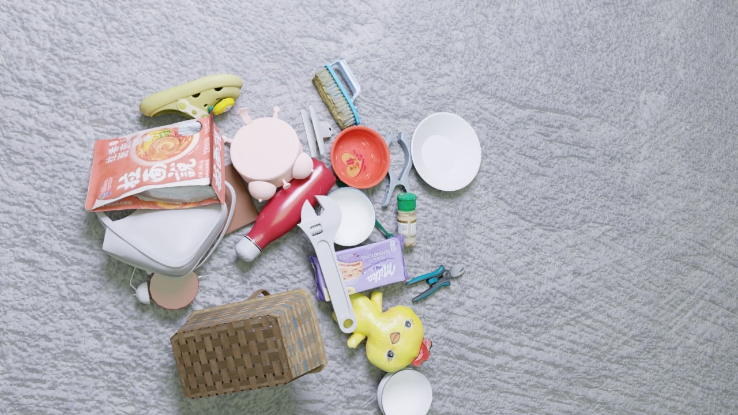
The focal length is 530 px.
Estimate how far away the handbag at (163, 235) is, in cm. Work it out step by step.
Edge pixels: (102, 245), (223, 236)
True span ≈ 21.5 cm
Apparent span = √((223 - 102)² + (245 - 236)²) = 121 px
Depth = focal length × true span / apparent span = 530 × 21.5 / 121 = 94.2 cm
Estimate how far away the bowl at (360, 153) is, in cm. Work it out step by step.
Edge pixels: (359, 125), (359, 189)
True span ≈ 13.3 cm
Apparent span = 189 - 125 = 64 px
Depth = focal length × true span / apparent span = 530 × 13.3 / 64 = 110.1 cm
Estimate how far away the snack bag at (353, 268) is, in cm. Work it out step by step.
Edge pixels: (315, 279), (403, 258)
True span ≈ 18.4 cm
Apparent span = √((403 - 315)² + (279 - 258)²) = 90 px
Depth = focal length × true span / apparent span = 530 × 18.4 / 90 = 108.4 cm
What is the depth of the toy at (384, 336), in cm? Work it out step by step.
Edge pixels: (346, 341), (431, 341)
True span ≈ 17.0 cm
Apparent span = 431 - 346 = 85 px
Depth = focal length × true span / apparent span = 530 × 17.0 / 85 = 106.0 cm
